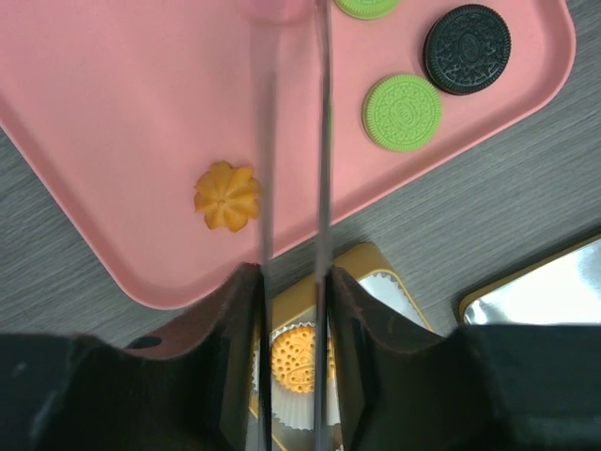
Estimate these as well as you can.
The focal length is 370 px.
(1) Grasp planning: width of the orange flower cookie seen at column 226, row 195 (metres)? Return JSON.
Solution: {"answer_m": 0.040}
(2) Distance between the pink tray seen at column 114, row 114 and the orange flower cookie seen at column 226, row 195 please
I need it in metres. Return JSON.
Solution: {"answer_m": 0.084}
